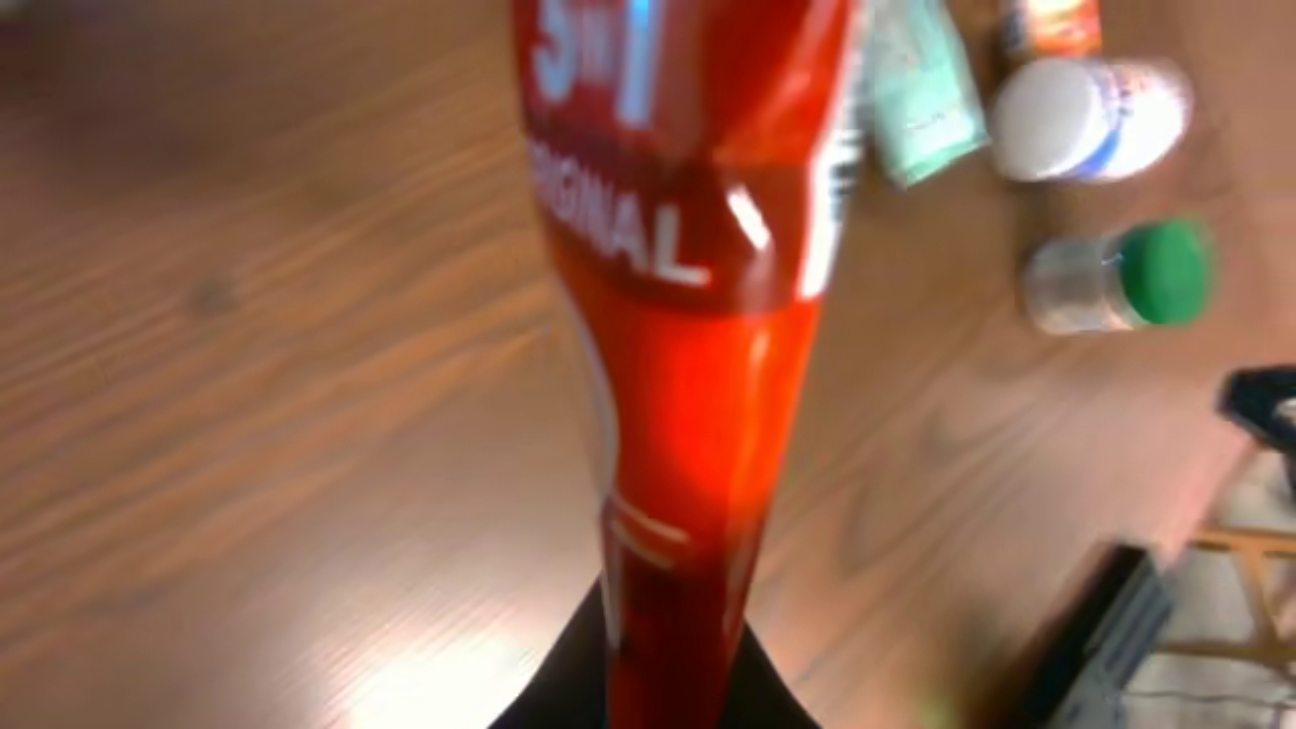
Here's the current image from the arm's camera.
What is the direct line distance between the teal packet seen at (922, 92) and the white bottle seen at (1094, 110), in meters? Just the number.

0.108

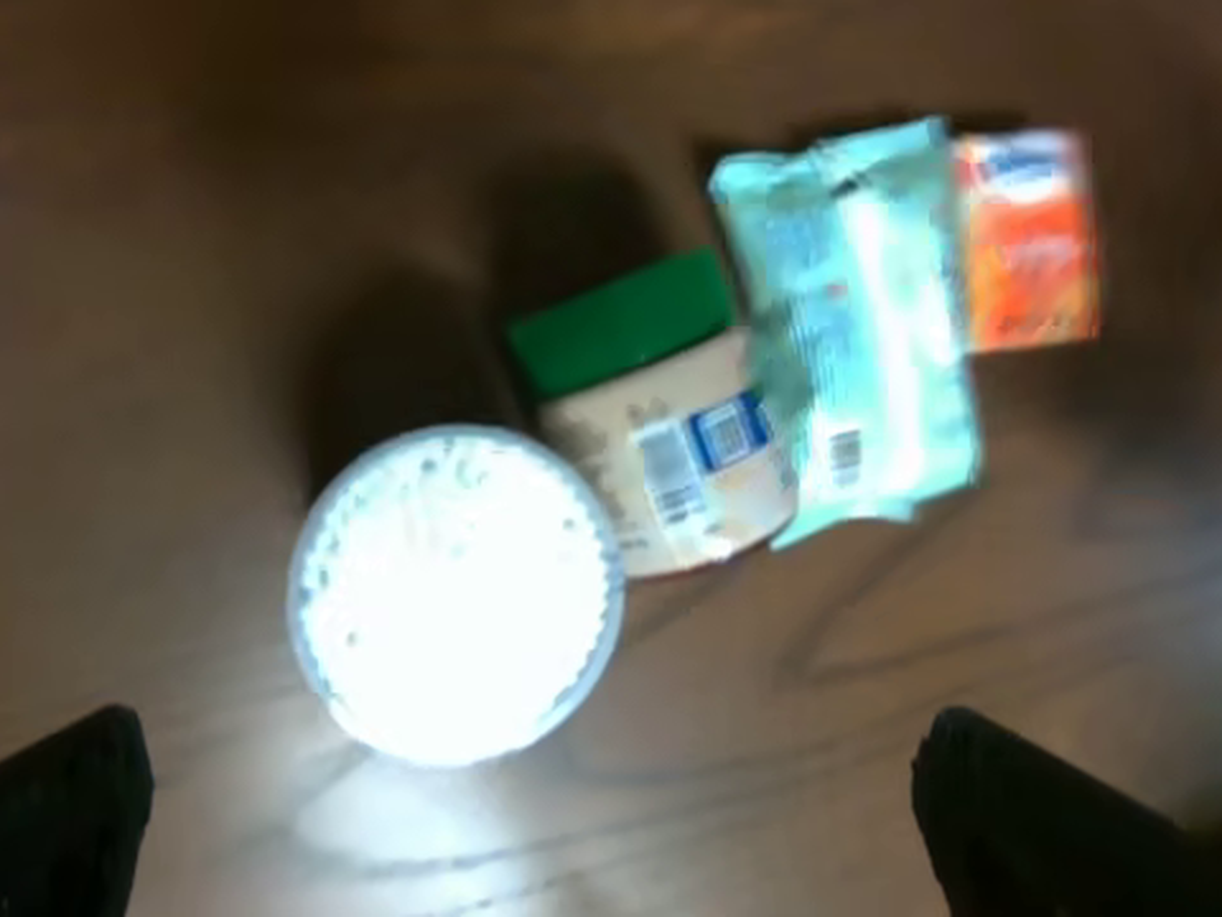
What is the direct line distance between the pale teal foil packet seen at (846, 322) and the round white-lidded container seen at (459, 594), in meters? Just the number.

0.164

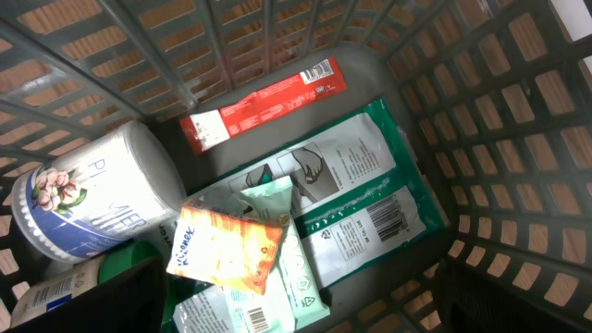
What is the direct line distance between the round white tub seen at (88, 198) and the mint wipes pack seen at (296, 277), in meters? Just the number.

0.164

